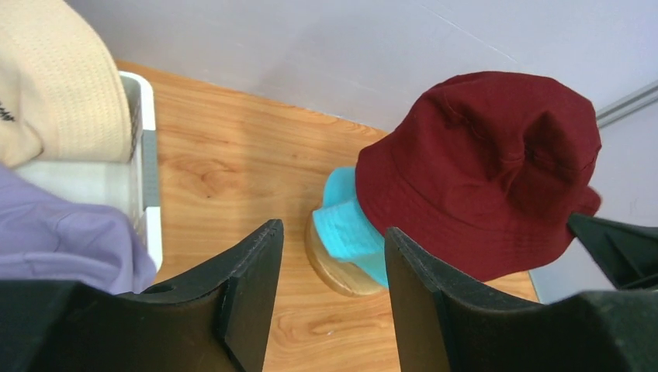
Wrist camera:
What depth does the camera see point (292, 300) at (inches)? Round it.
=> 16 inches
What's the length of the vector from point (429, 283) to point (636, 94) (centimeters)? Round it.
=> 84 centimeters
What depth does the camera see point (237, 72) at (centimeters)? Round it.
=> 47 centimeters
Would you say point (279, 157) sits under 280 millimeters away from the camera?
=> no
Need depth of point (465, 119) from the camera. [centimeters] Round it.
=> 26 centimeters
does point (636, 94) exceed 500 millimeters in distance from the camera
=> yes
